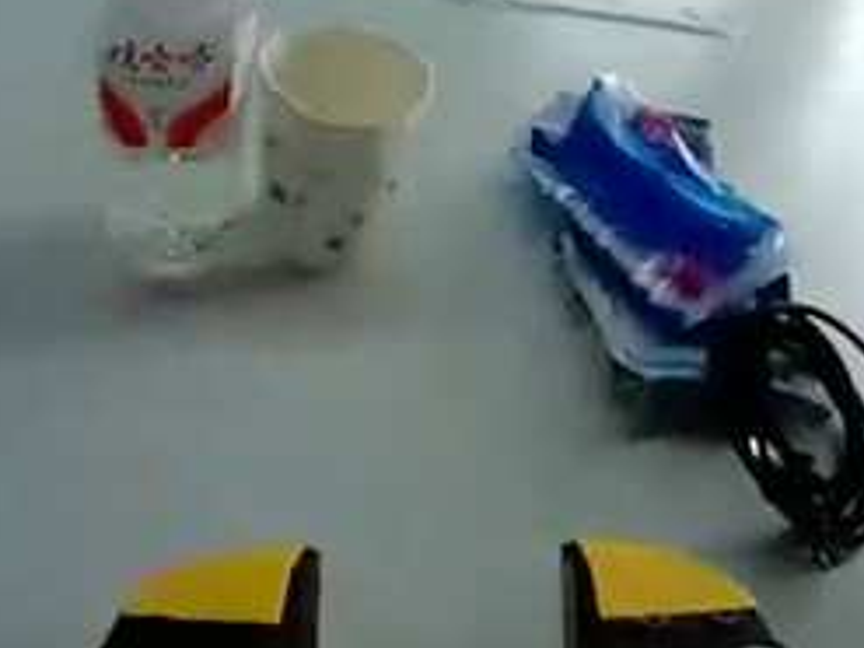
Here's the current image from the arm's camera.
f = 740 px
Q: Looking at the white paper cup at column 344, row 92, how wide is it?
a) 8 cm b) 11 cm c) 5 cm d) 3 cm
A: c
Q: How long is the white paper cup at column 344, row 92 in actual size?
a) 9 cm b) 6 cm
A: a
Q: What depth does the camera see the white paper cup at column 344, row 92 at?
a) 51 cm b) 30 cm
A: b
